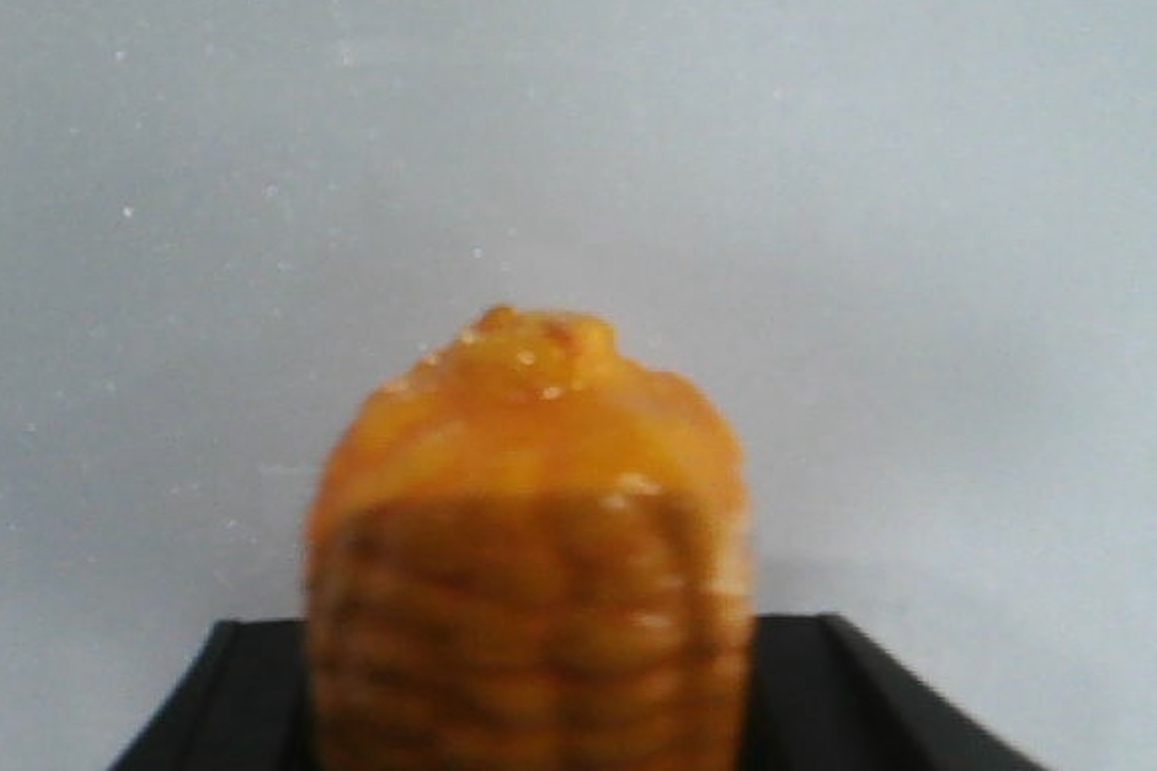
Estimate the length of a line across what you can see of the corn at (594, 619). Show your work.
Physical size ≈ 4.3 cm
Edges: (310, 619), (752, 619)
Size in the image = 752 - 310 = 442 px
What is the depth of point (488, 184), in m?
0.110
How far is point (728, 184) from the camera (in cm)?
11.0
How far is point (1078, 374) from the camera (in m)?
0.117
